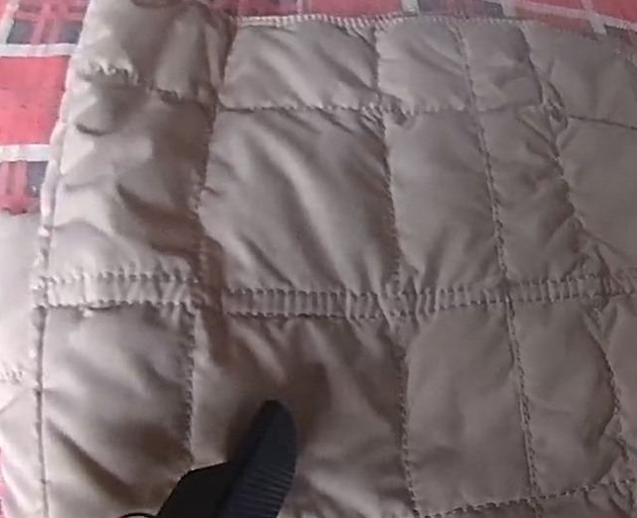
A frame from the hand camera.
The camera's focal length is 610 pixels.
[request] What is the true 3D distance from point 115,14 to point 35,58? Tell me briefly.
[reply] It comes to 9.0 centimeters.
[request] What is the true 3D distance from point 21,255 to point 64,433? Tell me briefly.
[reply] It comes to 5.7 centimeters.
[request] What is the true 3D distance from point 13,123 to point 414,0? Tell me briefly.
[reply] It comes to 17.9 centimeters.
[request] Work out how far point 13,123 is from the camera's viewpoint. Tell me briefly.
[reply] Roughly 21.7 centimeters from the viewpoint.
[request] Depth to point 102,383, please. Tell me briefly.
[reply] Roughly 12.4 centimeters.
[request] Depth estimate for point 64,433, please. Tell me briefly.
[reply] Around 12.1 centimeters.
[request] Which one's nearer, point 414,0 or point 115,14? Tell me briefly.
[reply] point 115,14
